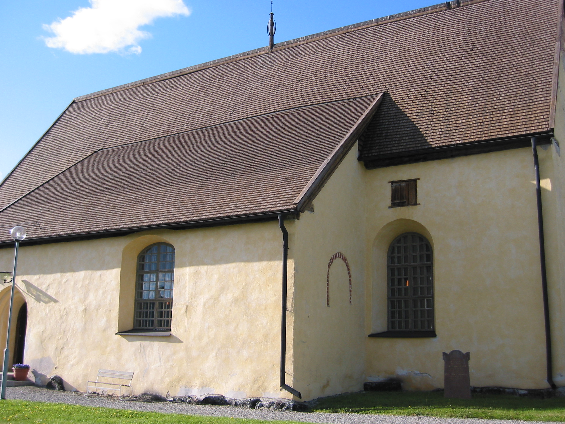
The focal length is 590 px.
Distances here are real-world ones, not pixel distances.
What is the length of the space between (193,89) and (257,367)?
14624 mm

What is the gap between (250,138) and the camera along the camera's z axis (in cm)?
1810

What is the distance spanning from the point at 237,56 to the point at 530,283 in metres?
15.6

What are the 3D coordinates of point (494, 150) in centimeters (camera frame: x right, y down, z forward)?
(547, -158, 1510)

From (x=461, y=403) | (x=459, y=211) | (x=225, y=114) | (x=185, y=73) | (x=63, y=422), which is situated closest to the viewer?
(x=63, y=422)

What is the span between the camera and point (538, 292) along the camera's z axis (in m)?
13.9

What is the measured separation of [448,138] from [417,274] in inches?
149

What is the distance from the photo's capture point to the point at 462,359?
44.0 ft

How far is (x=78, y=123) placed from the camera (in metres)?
27.1

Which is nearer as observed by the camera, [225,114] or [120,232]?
[120,232]

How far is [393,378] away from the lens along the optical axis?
15257 mm

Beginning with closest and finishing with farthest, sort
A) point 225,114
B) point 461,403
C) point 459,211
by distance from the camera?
point 461,403, point 459,211, point 225,114

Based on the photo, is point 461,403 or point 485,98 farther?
point 485,98

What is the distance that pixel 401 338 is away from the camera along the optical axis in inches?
603

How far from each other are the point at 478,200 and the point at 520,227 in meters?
1.25

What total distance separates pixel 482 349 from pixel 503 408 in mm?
2510

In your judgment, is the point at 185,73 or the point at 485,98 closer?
the point at 485,98

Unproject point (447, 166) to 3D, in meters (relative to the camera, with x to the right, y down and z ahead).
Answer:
(4.44, -1.23, 15.69)

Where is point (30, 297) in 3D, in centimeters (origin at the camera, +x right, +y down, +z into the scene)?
(-734, 250, 1728)

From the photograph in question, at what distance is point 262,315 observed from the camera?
43.4 feet

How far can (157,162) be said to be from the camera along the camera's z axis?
62.9ft

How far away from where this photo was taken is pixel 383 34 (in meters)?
21.0

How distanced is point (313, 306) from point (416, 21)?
1195 centimetres
